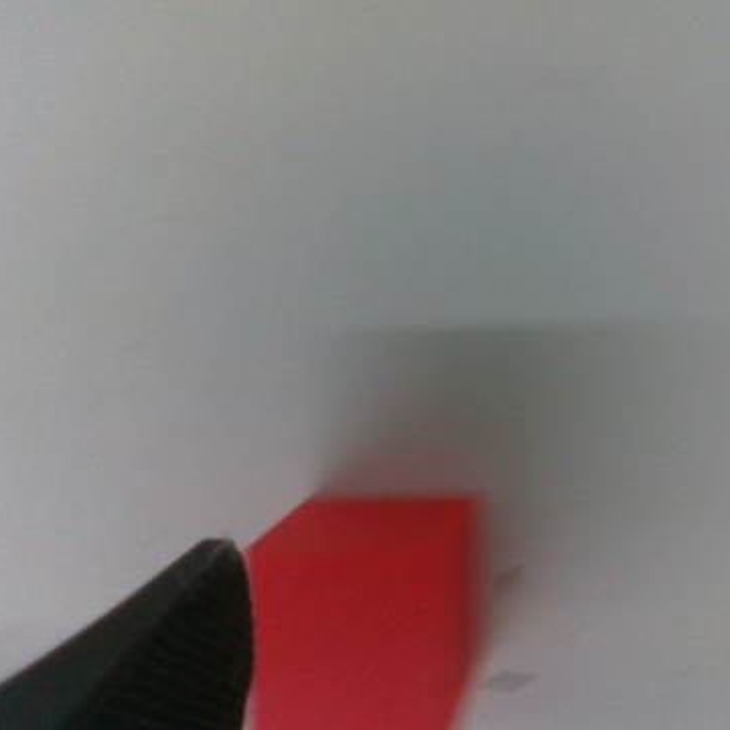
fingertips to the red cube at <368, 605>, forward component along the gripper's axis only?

0.063 meters or so.

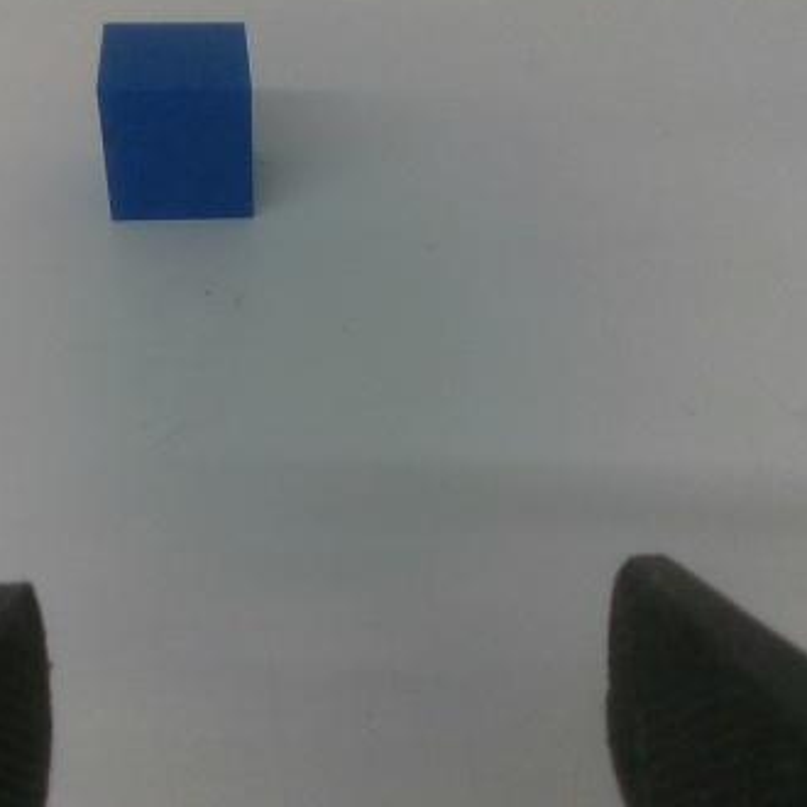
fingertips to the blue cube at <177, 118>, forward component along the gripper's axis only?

0.275 meters or so.

